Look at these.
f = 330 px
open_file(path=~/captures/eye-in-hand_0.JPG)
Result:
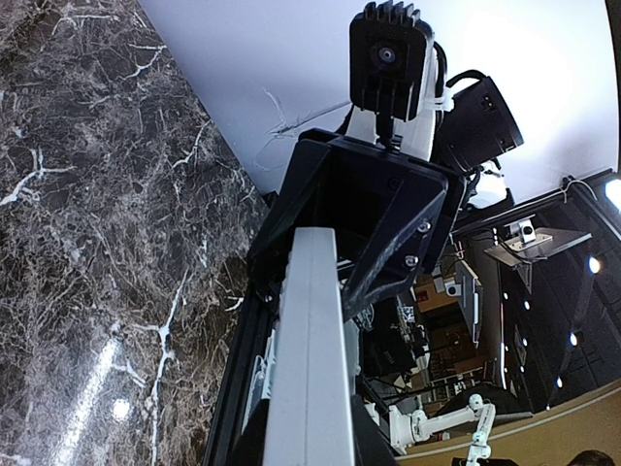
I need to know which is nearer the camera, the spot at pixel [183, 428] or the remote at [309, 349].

The remote at [309, 349].

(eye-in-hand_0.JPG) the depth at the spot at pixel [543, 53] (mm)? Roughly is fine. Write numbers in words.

Five hundred seventeen millimetres.

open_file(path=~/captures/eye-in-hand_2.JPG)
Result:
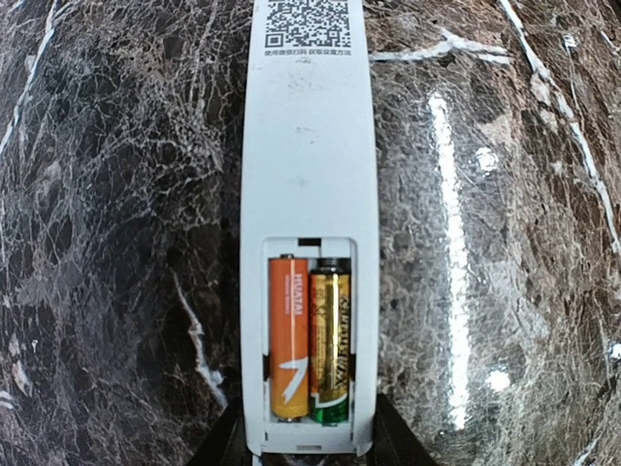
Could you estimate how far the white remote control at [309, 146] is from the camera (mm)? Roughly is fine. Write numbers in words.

Eighty-four millimetres.

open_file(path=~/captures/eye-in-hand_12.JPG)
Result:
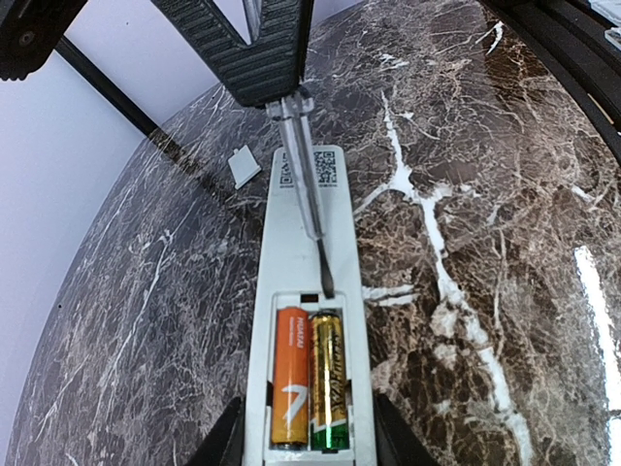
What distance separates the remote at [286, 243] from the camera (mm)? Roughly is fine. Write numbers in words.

One hundred twenty-one millimetres.

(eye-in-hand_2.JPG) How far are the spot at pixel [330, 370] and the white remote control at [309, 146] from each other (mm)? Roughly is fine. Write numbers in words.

Fifty-eight millimetres.

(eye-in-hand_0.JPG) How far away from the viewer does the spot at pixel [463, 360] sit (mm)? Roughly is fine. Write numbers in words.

Four thousand five hundred twenty-nine millimetres.

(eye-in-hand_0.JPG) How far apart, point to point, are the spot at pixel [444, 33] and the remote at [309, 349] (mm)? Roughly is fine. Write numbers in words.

Six hundred seventy-nine millimetres.

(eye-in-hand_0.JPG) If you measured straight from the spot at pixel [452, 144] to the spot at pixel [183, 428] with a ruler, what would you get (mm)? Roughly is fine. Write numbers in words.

Three hundred seventy-nine millimetres.

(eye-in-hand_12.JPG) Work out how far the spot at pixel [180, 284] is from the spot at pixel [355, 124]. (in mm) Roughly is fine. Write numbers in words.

One hundred seventy-six millimetres.

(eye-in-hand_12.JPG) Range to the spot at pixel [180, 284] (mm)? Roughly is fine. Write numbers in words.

Two hundred forty-one millimetres.

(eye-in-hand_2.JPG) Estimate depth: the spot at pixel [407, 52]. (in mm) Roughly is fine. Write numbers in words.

One hundred eight millimetres.

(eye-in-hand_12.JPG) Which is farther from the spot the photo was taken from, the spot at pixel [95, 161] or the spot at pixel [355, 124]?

The spot at pixel [95, 161].

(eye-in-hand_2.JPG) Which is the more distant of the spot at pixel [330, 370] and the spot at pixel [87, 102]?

The spot at pixel [87, 102].

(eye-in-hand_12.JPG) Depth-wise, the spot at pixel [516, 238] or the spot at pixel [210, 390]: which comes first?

The spot at pixel [516, 238].

